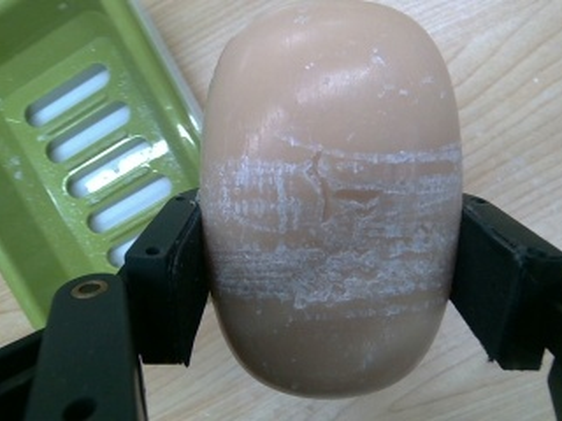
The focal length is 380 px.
Depth comparison of point [165, 109] and point [260, 204]: the farther is point [165, 109].
Relative to the camera, point [118, 162] sits at a depth of 16.3 cm.
The depth of point [341, 318] is 7.7 cm.
The distance between the lens and point [557, 278] is 6.7 cm.
The straight-line distance between point [557, 278] and point [165, 109] is 12.2 cm.
Point [204, 207] is at a depth of 8.1 cm.
